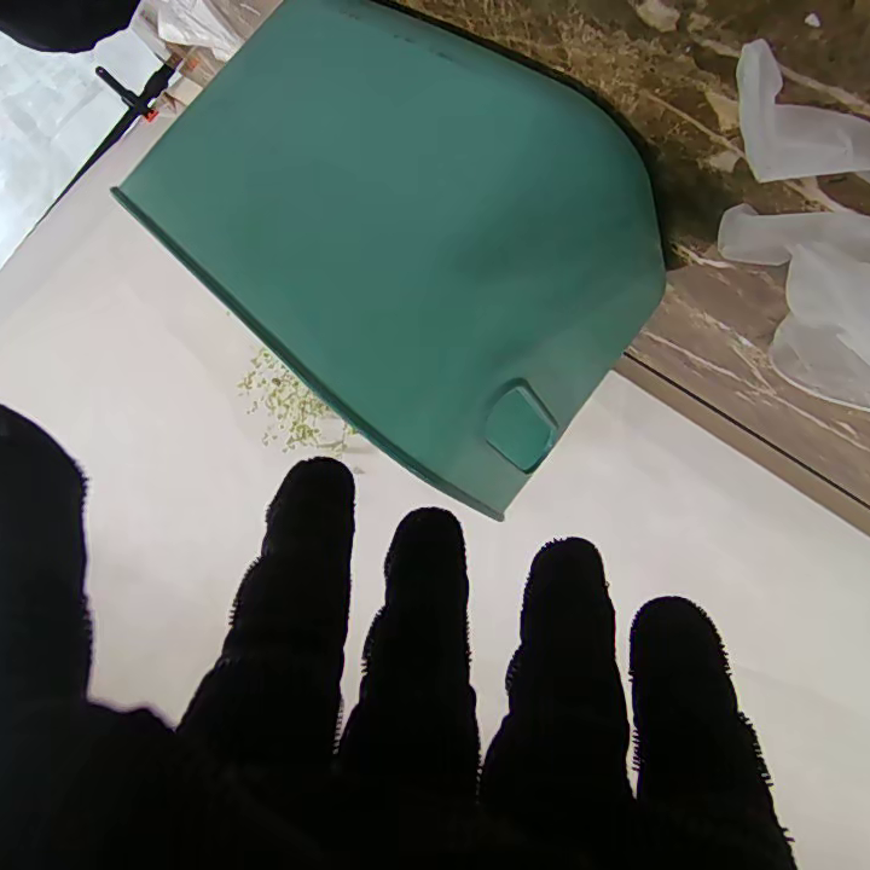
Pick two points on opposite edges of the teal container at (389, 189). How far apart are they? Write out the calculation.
True span ≈ 23.2 cm
Opposite edges: (234, 57), (602, 375)
Span in the image = sqrt((602 - 234)^2 + (375 - 57)^2) = 486 px
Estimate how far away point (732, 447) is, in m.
0.52
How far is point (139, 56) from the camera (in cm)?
104.4
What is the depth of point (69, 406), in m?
0.91
